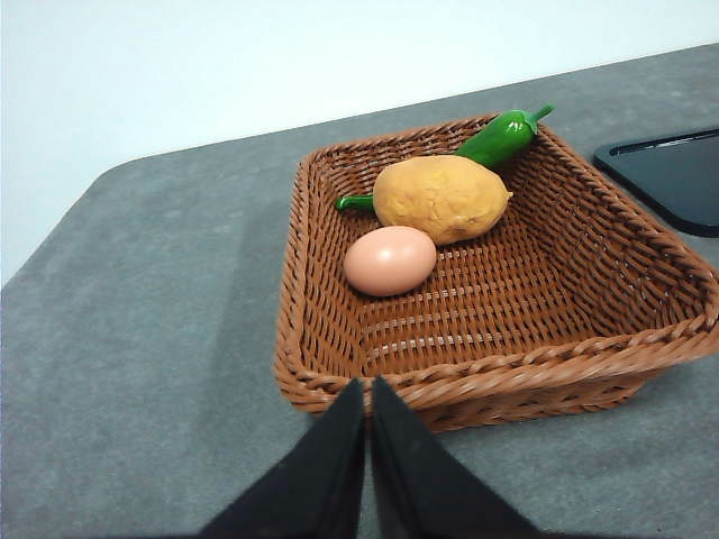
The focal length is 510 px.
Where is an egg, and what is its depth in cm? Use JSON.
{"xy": [390, 258], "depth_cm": 30.7}
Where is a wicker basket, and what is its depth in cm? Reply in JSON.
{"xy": [327, 304], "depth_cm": 28.3}
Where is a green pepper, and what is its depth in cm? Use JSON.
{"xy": [497, 137], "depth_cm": 38.1}
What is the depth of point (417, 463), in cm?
8.3
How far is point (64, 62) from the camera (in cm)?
62.3
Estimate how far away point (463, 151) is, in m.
0.401
